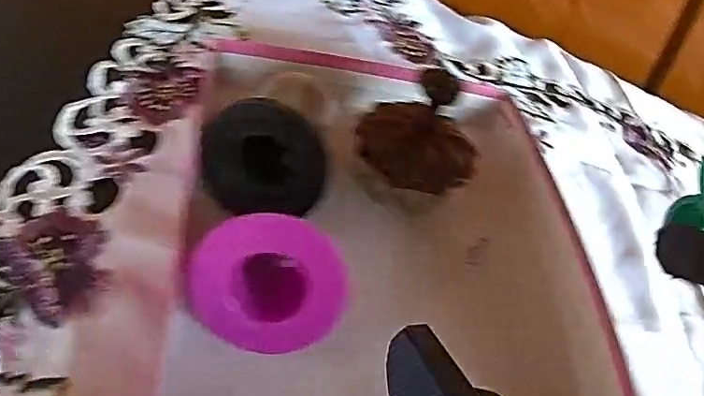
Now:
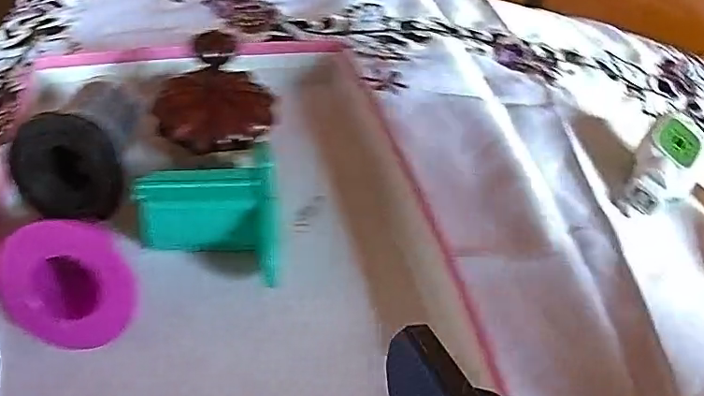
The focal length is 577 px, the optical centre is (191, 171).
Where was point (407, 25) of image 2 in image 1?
[550, 87]
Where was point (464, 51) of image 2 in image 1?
[597, 123]
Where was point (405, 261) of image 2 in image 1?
[556, 315]
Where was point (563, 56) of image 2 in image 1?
[677, 147]
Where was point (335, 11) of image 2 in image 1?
[488, 59]
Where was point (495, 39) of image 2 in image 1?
[624, 118]
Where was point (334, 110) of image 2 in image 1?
[495, 157]
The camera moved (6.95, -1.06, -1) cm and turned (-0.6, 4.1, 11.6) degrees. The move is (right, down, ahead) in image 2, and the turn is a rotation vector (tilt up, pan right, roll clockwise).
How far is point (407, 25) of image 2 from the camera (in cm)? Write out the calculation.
In image 1: (550, 87)
Lens distortion: too large to triangulate
Depth ≈ 42.4 cm
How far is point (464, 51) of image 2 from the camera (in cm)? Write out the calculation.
In image 1: (597, 123)
Lens distortion: too large to triangulate
Depth ≈ 40.5 cm
